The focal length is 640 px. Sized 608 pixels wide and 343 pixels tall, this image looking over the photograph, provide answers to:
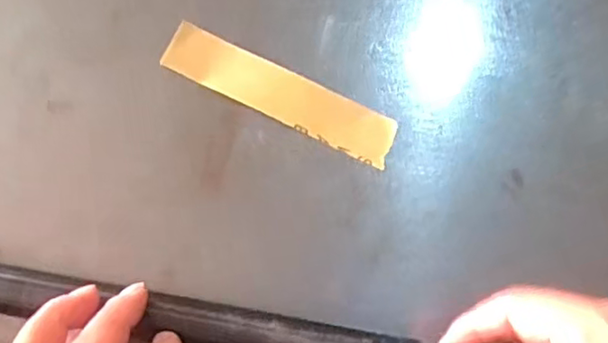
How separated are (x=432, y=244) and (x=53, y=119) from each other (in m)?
0.212

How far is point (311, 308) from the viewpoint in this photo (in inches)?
12.56

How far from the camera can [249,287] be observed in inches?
12.84

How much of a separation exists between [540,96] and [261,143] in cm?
15.2

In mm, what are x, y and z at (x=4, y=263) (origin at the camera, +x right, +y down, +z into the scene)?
(-154, 47, 331)

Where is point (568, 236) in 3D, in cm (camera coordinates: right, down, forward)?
(13.6, 3.3, 33.1)

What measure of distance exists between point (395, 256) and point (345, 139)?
6.6 centimetres

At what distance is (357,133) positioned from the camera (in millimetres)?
342

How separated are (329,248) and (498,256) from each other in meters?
0.087

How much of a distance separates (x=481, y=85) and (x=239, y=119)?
132mm

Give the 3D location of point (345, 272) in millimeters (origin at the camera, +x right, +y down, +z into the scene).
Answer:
(21, 51, 326)

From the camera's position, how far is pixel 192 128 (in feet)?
1.130

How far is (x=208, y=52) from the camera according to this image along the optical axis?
0.349 metres

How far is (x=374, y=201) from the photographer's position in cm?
33.7

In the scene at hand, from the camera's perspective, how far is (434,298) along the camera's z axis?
0.323m

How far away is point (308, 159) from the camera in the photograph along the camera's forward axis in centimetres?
33.9

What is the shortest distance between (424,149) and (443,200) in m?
0.029

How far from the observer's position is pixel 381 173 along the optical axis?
1.112 ft
